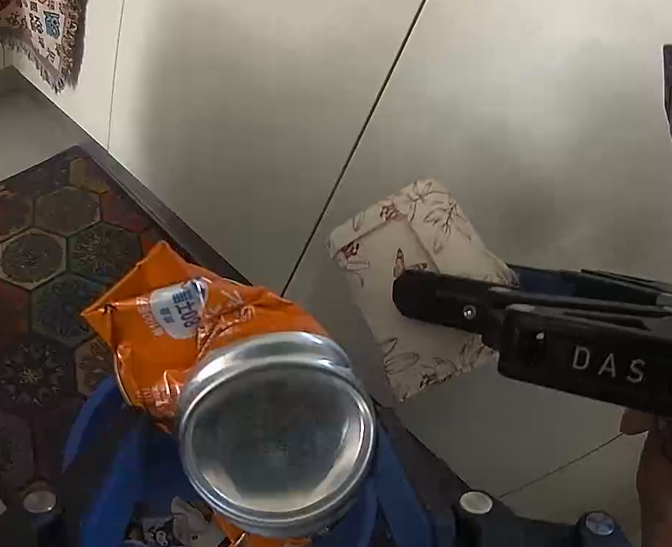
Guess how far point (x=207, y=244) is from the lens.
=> Somewhere near 682 millimetres.
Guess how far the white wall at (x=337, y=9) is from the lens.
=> Somewhere near 372 millimetres.
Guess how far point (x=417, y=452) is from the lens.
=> Somewhere near 94 millimetres.
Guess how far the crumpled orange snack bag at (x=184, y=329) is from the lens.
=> Somewhere near 100 millimetres.
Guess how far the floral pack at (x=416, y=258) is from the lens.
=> Somewhere near 170 millimetres.
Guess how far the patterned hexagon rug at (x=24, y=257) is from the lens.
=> Somewhere near 606 millimetres.
